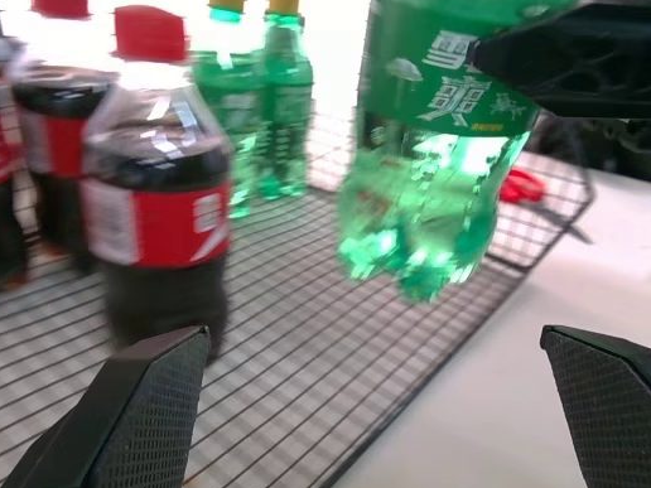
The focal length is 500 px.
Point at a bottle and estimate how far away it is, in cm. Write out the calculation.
Location: (158, 153)
Endpoints: (85, 180), (230, 184)
Apparent size = √((230 − 85)² + (184 − 180)²) = 145 px
Real size ≈ 5.7 cm
Depth = focal length × real size ÷ apparent size = 500 × 5.7 ÷ 145 = 19.7 cm
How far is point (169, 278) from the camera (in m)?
0.211
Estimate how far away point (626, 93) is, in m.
0.126
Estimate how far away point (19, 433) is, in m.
0.210
